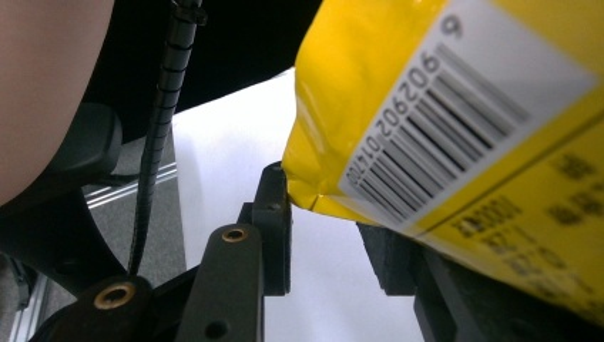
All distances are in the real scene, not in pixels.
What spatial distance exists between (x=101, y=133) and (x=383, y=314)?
0.242 metres

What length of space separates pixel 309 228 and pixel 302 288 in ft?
0.153

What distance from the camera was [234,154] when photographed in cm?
30.9

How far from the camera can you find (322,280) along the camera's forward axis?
22.0cm

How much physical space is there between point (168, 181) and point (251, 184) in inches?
40.03

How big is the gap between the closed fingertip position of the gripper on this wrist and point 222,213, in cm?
17.9

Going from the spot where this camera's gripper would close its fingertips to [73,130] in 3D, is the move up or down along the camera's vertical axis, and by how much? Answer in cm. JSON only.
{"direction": "up", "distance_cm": 3.8}

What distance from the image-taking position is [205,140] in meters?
0.329

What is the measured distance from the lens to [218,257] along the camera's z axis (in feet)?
0.213

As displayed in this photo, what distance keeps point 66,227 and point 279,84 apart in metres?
0.256

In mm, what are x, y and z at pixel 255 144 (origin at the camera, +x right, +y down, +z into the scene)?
(-46, -26, 312)

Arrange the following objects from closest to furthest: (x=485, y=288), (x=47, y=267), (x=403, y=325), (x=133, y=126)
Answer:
(x=485, y=288)
(x=403, y=325)
(x=47, y=267)
(x=133, y=126)

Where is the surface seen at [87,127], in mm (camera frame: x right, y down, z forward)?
(-167, -34, 240)

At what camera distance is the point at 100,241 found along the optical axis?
0.323m

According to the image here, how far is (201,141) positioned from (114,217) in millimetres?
972

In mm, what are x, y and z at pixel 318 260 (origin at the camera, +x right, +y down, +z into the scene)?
(13, 66, 230)

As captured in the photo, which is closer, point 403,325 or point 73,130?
point 403,325

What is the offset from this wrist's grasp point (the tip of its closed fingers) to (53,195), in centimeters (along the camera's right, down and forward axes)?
(-18.5, 1.1, 10.6)

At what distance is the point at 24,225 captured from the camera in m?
0.257

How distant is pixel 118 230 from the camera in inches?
41.78

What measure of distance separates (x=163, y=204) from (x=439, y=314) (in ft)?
3.908

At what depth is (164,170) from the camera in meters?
1.231

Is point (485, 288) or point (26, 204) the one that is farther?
point (26, 204)

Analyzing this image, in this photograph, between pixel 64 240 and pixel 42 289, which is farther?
pixel 42 289

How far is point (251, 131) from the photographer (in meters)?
0.324

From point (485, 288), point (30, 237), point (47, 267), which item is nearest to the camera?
point (485, 288)

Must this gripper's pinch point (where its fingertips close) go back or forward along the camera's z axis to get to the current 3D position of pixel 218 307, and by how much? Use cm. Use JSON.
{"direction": "back", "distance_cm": 6.0}
